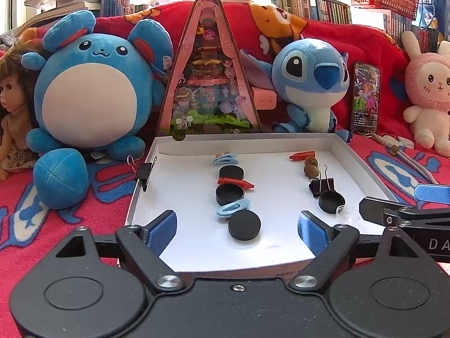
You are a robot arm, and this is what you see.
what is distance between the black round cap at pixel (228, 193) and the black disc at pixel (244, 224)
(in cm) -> Straight line: 4.9 cm.
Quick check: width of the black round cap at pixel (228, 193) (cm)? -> Best guess: 3.4 cm.
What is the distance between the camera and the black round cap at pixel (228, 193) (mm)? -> Its depth is about 267 mm.
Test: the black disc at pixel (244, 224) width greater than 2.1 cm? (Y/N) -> Y
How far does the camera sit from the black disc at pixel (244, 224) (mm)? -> Close to 229 mm.
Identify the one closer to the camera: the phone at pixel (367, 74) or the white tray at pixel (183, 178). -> Pretty sure it's the white tray.
